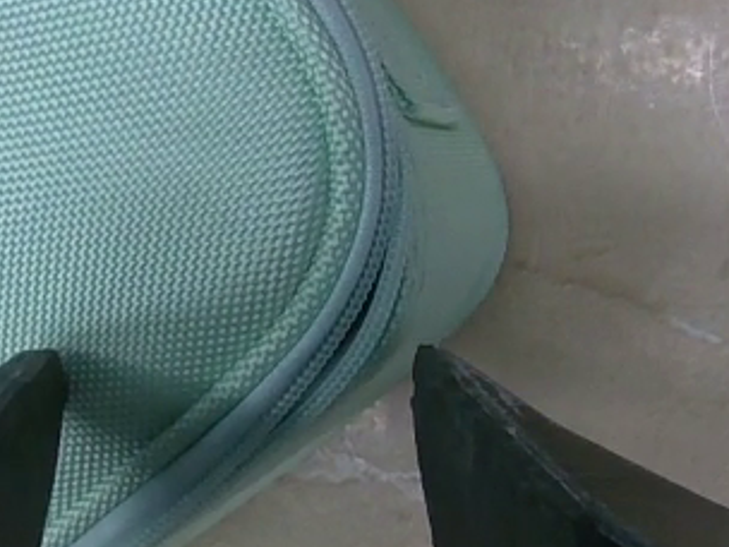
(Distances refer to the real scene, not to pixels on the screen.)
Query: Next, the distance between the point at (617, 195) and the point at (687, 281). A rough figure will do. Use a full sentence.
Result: As the crow flies, the point at (617, 195) to the point at (687, 281) is 23 mm.
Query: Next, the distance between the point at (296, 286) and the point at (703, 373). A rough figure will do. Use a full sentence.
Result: As the crow flies, the point at (296, 286) to the point at (703, 373) is 113 mm.
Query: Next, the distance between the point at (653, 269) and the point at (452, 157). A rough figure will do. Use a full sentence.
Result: As the crow flies, the point at (653, 269) to the point at (452, 157) is 52 mm.
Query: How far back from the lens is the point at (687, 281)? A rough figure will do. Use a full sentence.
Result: The depth of the point at (687, 281) is 207 mm.
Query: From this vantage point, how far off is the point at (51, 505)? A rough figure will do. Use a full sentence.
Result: From the look of it, the point at (51, 505) is 143 mm from the camera.
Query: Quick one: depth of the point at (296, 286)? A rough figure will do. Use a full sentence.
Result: The point at (296, 286) appears at a camera distance of 130 mm.
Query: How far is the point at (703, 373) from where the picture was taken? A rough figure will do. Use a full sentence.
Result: From the lens, the point at (703, 373) is about 208 mm away.
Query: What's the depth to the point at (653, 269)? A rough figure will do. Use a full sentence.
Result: The point at (653, 269) sits 209 mm from the camera.
